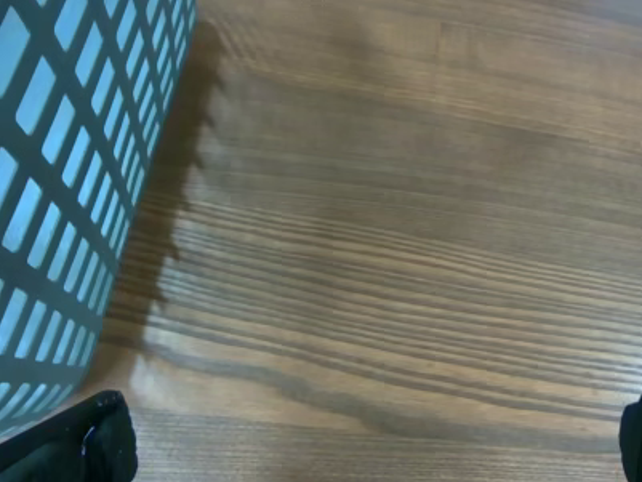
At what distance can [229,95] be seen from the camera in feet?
1.439

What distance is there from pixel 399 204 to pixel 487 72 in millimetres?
163

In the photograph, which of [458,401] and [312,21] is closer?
[458,401]

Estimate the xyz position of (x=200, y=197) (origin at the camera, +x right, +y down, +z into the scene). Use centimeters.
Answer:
(-8.9, -3.3, 40.7)

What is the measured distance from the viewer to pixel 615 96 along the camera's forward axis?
46.6cm

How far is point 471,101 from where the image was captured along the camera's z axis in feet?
1.483

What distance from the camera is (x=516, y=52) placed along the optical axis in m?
0.475

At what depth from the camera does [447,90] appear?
45.5 centimetres

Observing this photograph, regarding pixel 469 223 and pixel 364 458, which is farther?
pixel 469 223

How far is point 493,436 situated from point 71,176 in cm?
31.0

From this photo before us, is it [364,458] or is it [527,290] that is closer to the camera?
[364,458]

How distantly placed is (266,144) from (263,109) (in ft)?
0.108

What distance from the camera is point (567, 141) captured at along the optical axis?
1.460 feet

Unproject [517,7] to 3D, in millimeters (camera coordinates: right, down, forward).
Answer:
(197, -234, 494)

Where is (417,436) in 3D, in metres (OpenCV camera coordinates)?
(0.067, 0.136, 0.357)

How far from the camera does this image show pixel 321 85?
44.8cm

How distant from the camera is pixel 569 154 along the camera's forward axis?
1.445 ft

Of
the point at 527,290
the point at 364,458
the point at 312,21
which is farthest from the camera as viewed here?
the point at 312,21

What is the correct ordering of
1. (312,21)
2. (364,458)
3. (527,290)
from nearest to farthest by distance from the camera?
(364,458)
(527,290)
(312,21)

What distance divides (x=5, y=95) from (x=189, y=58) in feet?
0.915

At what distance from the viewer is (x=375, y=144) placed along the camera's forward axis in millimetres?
431

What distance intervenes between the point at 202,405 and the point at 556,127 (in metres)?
0.373

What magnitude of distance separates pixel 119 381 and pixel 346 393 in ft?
0.494
